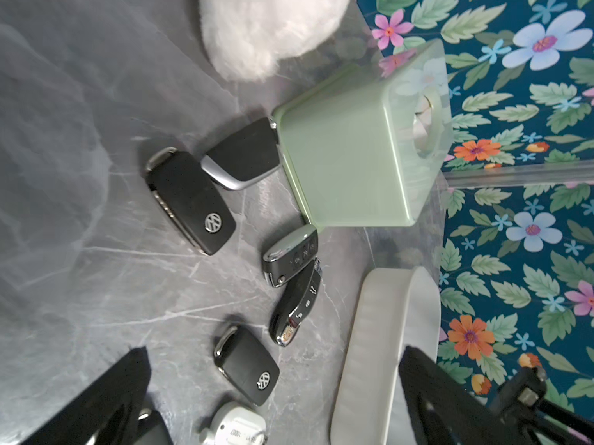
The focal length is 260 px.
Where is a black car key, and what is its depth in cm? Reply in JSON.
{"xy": [301, 291], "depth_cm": 23.6}
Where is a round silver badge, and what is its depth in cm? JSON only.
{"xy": [212, 223], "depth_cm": 17.1}
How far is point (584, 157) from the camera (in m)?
0.553
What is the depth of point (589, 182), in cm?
56.6
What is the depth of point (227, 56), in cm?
17.5
